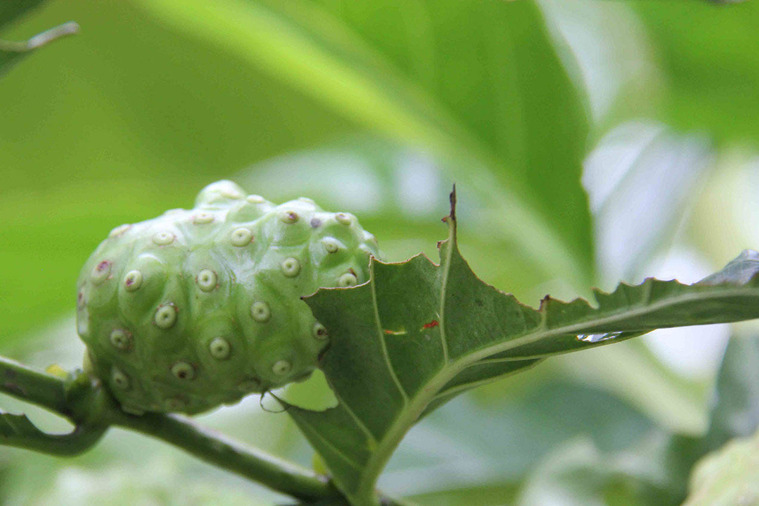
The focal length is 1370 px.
[request] Given 0.1 m, is the green noni fruit at pixel (x=214, y=298) nearer the camera than that?
[reply] No
[request] Is distance camera to pixel (x=295, y=232) smaller than 0.6 m?
[reply] Yes
[request] Taking depth into account, what's the distance between pixel (x=295, y=232) and the green noni fruit at pixel (x=214, y=298)? [meters] Just the number.
[reply] 0.022
